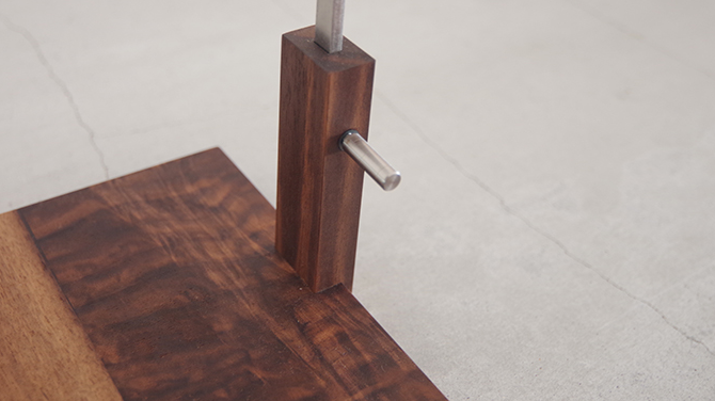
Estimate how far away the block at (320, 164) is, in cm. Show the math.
Endpoints: (314, 29), (305, 283)
Real size ≈ 8.4 cm
Size in pixels = √((314 - 305)² + (283 - 29)²) = 254 px
Focal length ≈ 850 px
Depth = focal length × real size / size in pixels = 850 × 8.4 / 254 = 28.1 cm
